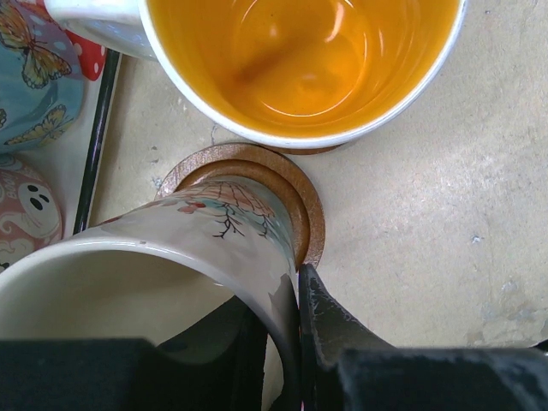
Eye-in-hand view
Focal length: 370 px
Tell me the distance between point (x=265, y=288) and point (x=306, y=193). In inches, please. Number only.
5.3
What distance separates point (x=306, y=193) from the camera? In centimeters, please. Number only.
22.7
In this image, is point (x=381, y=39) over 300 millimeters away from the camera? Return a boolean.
False
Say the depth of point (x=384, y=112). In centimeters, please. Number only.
10.0
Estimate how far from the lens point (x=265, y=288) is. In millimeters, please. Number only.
98
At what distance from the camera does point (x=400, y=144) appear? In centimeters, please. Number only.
22.5
